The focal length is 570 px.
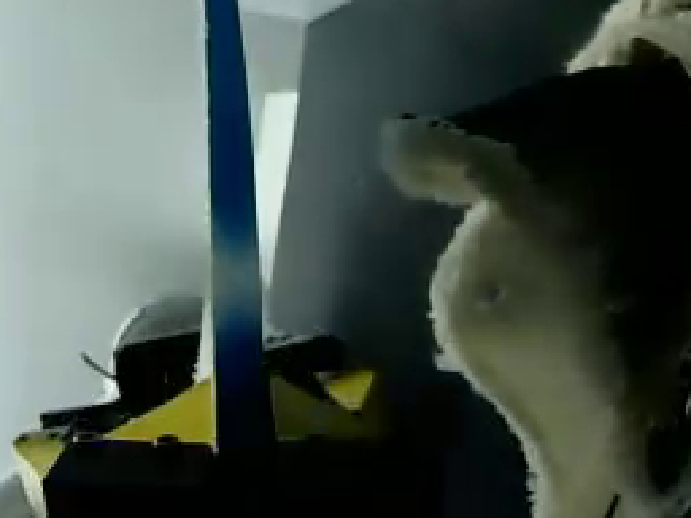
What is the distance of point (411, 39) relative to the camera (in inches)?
15.62

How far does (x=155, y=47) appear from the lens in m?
1.313

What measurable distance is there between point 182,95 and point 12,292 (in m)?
0.704

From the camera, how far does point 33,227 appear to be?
4.337ft

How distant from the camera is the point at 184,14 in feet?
4.319

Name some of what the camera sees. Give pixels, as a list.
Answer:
- insole (230, 219)

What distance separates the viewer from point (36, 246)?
1.335 metres

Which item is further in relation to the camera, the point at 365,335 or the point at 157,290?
the point at 157,290

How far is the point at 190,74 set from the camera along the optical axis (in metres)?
1.362

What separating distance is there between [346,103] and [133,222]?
3.421 ft

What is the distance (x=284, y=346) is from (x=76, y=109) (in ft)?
4.227

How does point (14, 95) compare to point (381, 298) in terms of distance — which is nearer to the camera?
point (381, 298)

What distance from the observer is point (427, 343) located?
0.355 m

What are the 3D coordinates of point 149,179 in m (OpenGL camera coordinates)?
(-0.500, 0.200, -1.393)

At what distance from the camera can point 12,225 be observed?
1302 millimetres

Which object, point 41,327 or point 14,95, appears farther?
point 41,327

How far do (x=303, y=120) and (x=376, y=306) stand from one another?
303 millimetres

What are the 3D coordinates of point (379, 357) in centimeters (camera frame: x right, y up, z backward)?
(2.6, -7.3, -41.9)
